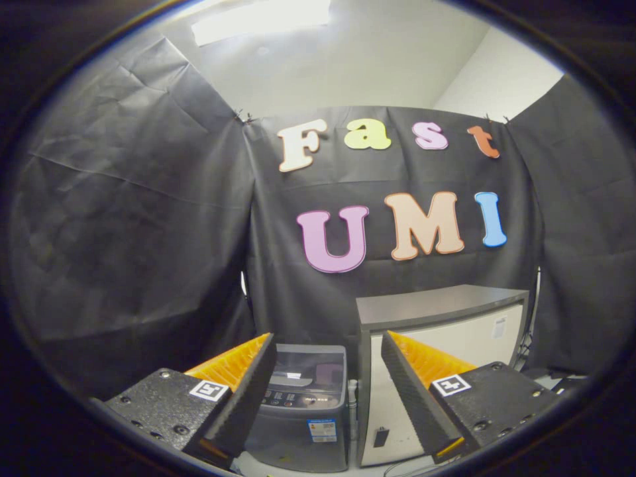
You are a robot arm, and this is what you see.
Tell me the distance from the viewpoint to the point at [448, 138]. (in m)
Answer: 0.861 m
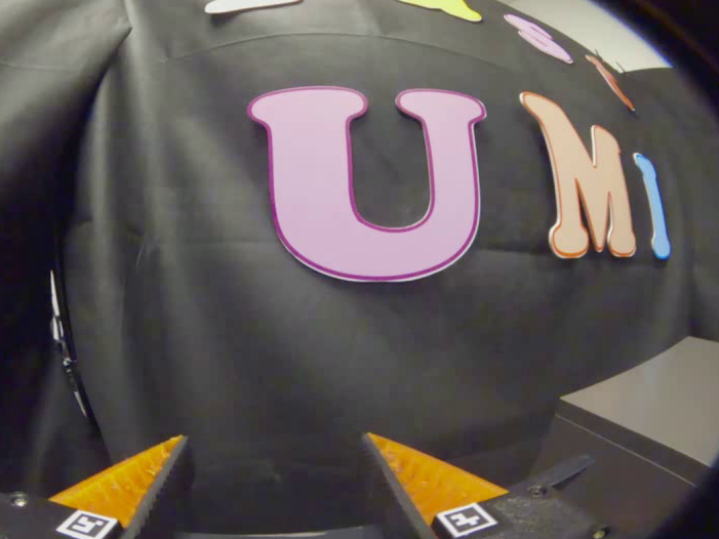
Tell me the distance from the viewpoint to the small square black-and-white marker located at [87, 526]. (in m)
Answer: 0.037 m
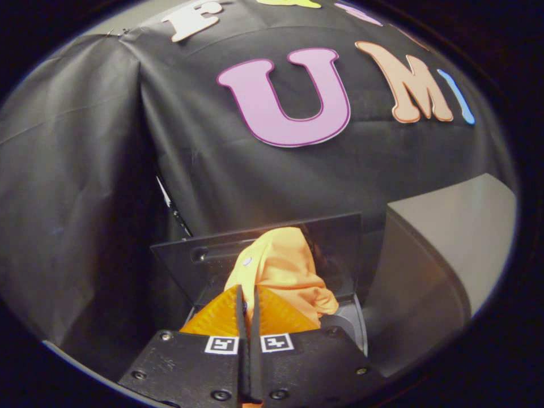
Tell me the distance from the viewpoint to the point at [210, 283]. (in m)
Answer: 0.285 m
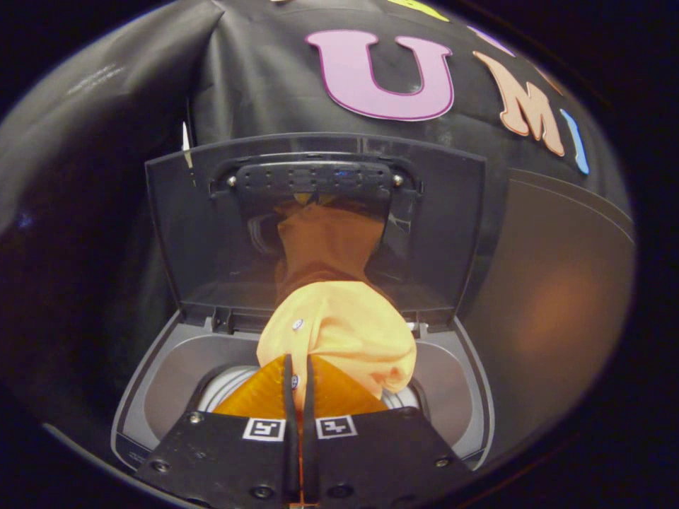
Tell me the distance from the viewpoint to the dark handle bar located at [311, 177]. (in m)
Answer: 0.170 m
